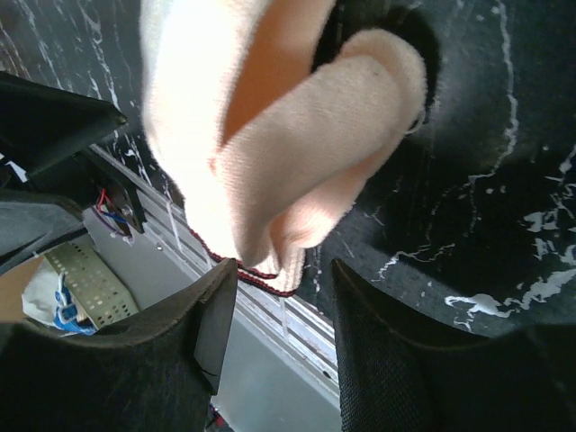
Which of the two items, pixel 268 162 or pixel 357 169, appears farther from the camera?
pixel 357 169

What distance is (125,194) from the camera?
35.8 centimetres

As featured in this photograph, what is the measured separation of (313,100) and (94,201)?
0.384 meters

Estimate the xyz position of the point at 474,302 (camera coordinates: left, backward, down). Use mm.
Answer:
(-69, -130, 31)

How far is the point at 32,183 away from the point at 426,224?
15.53 inches

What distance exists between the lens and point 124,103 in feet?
0.877

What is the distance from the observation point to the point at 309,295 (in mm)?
216

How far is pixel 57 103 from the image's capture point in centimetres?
17.0

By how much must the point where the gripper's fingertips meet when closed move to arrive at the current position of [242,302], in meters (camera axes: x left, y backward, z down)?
(0.037, -0.156, 0.052)

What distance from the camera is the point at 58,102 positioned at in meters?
0.170

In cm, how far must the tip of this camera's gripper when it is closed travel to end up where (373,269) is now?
4.3

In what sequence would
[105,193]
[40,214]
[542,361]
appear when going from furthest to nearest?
[105,193] → [40,214] → [542,361]

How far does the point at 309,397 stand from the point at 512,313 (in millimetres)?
220

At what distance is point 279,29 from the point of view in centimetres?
10.2

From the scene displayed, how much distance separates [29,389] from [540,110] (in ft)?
0.367

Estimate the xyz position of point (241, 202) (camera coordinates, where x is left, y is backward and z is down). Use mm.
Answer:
(14, -109, -5)

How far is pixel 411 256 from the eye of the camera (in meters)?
0.141

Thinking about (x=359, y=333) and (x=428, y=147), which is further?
(x=428, y=147)

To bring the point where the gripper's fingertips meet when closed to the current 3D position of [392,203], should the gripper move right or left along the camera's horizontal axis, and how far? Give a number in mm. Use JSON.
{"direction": "right", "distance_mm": 42}

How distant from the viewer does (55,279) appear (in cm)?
71.0

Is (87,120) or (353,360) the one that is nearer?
(353,360)

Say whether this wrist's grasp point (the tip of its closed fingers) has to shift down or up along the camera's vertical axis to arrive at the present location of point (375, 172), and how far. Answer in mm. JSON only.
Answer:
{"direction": "up", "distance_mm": 37}

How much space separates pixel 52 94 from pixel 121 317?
2.078 feet

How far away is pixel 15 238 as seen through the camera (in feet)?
0.455

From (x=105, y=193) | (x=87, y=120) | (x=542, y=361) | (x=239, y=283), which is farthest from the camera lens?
(x=105, y=193)

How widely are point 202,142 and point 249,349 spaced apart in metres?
0.278

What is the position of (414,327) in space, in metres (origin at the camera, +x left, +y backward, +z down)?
(-0.027, -0.076, 0.023)
